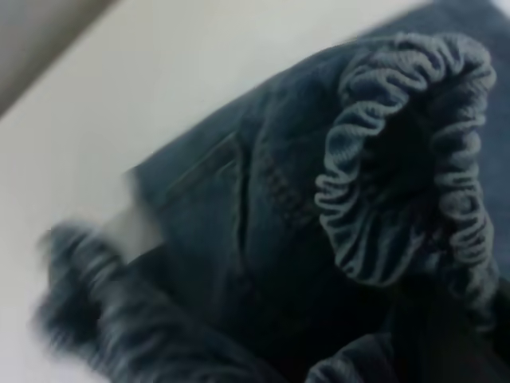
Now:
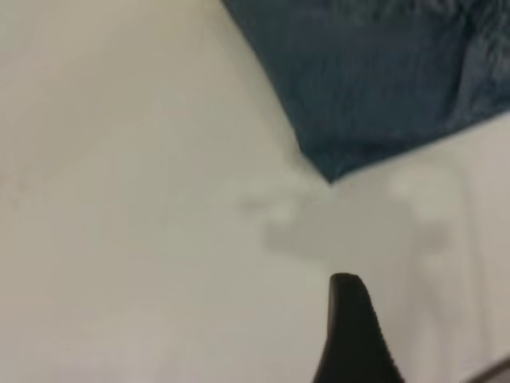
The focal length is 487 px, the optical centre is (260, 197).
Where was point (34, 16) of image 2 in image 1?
out of view
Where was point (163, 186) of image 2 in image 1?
out of view
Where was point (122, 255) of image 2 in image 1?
out of view
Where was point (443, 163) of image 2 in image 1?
out of view
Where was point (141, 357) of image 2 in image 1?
out of view
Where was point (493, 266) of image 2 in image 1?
out of view
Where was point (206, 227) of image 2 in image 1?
out of view
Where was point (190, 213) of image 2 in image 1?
out of view
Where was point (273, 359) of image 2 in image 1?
out of view
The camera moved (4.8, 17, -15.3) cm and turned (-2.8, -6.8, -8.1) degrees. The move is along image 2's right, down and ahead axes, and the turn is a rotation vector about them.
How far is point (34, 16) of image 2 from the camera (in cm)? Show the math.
Match in image 1: out of view, so can't triangulate
Depth by eye ≈ 45.6 cm
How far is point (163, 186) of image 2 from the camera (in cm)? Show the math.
Match in image 1: out of view, so can't triangulate
Depth by eye ≈ 43.2 cm
